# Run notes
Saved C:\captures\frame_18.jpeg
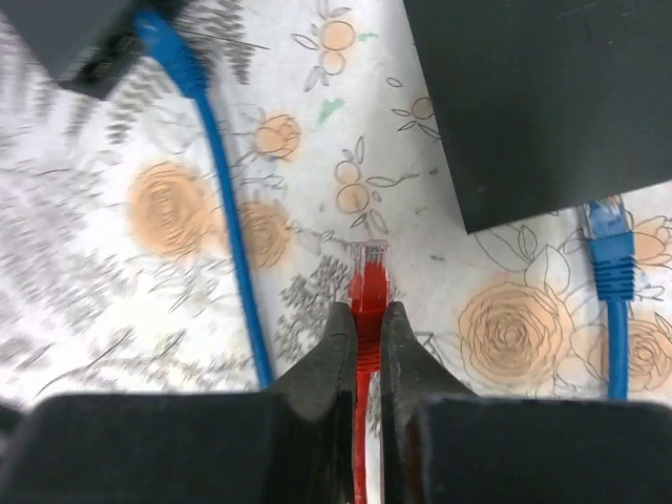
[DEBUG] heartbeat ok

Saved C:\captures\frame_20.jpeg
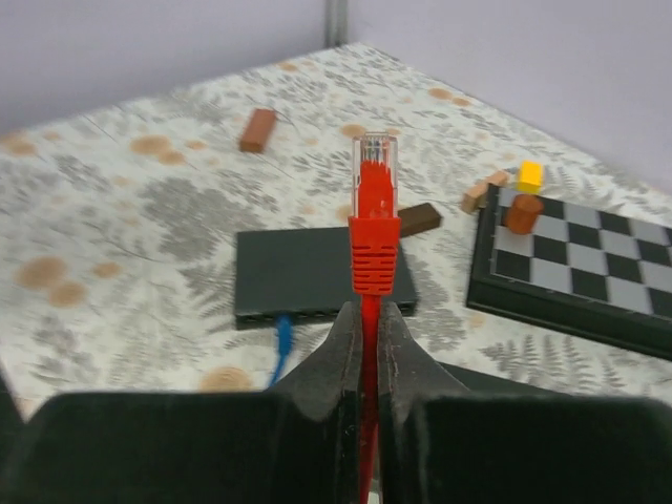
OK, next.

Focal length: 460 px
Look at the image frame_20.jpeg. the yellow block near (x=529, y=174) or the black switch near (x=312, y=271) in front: the black switch
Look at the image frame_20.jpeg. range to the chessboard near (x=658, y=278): 40.5 centimetres
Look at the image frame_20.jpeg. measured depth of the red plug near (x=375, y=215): 11.8 centimetres
